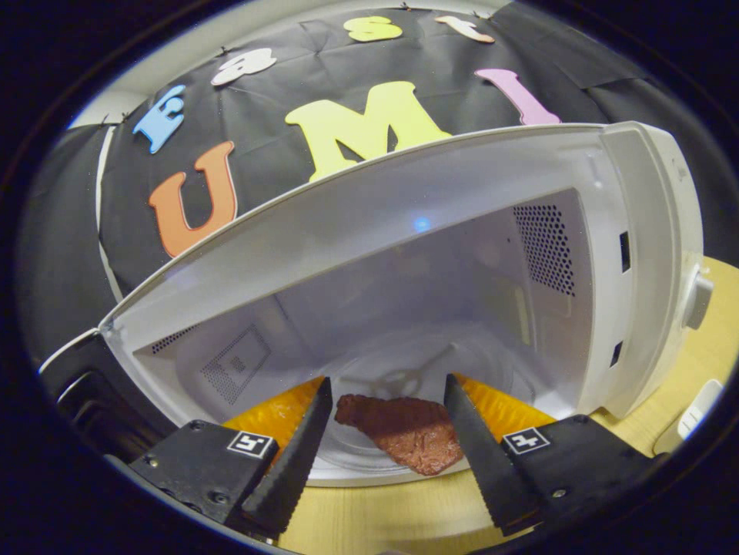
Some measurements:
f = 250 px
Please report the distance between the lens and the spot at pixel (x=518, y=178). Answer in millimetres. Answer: 64 millimetres, roughly.
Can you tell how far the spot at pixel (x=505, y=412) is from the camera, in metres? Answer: The spot at pixel (x=505, y=412) sits about 0.086 metres away.
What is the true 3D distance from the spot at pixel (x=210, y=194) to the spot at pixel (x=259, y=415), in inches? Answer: About 25.1 inches.
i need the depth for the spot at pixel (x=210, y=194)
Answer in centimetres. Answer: Somewhere near 51.0 centimetres.
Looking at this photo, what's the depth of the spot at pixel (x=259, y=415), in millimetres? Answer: Around 92 millimetres.
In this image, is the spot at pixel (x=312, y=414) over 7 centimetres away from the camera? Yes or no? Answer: Yes.
